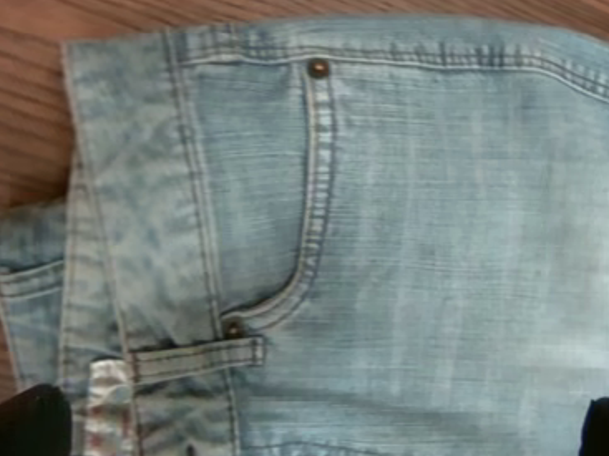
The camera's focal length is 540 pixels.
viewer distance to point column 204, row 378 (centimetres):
21.3
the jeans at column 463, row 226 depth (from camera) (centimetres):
23.5
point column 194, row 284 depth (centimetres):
21.1
